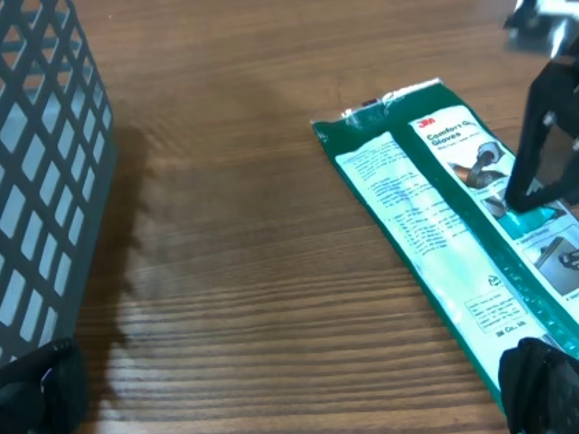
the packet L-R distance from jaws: right 6 inches
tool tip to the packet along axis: 7 inches
